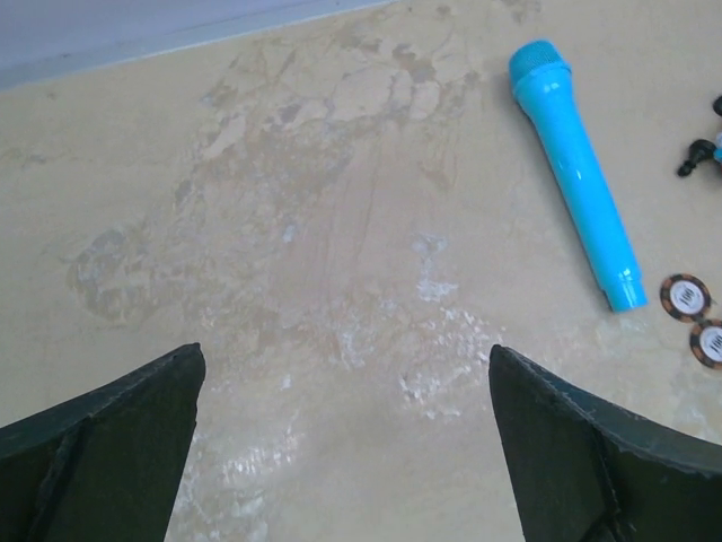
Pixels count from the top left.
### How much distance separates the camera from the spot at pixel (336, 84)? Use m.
Close to 0.439 m.

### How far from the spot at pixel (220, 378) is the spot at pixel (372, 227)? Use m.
Roughly 0.167 m.

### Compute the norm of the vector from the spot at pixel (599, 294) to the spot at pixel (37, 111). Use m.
My estimate is 0.505 m.

